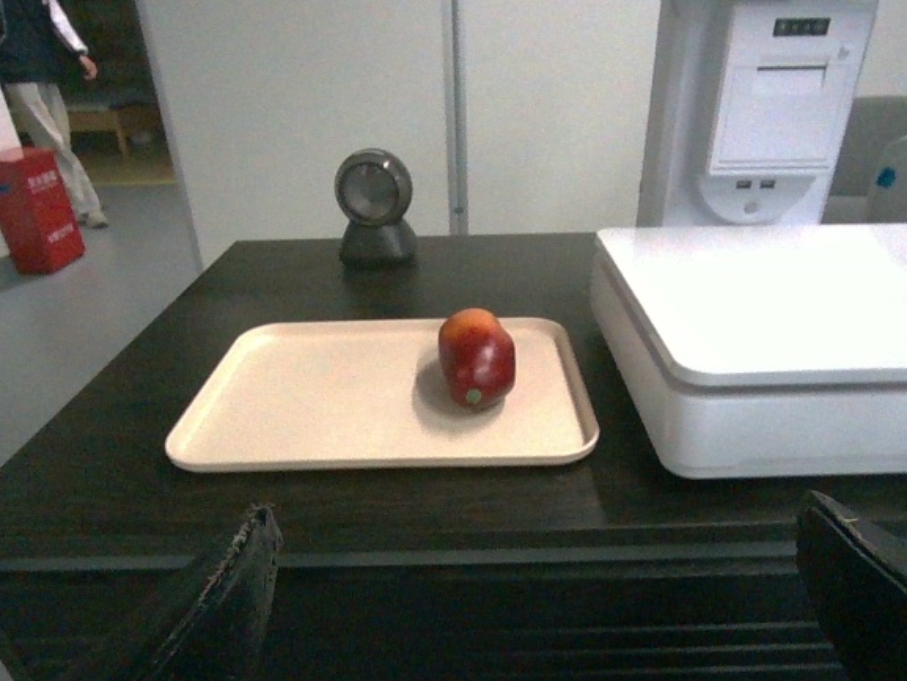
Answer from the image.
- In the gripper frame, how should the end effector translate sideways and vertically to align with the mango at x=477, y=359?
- You'd move 0.8cm left and 14.5cm down.
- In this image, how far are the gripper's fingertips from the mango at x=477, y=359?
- 36.4cm in a straight line.
